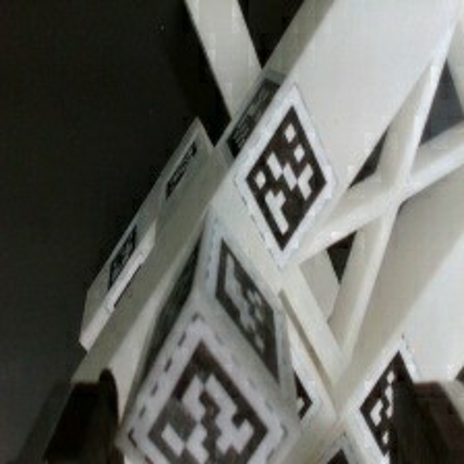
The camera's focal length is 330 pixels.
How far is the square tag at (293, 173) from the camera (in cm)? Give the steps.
Actual size ≈ 2.8 cm
Edges: (243, 195), (325, 160)
Size in pixels = √((325 - 243)² + (195 - 160)²) = 89 px
Distance = focal length · actual size / size in pixels = 330 · 2.8 / 89 = 10.4 cm
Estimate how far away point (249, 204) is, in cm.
10.6
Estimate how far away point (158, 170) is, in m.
0.199
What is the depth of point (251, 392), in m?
0.074
